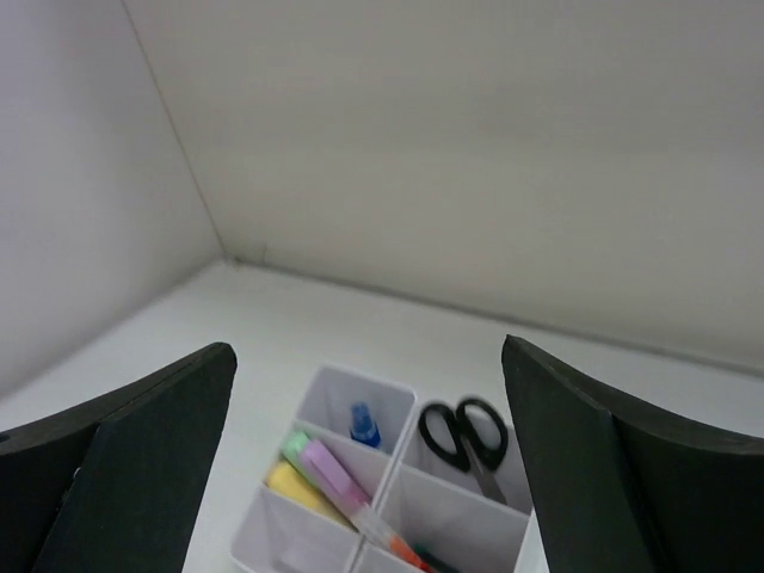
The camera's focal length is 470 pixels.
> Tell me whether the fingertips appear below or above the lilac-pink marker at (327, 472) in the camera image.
above
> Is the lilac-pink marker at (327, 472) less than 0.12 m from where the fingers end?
nope
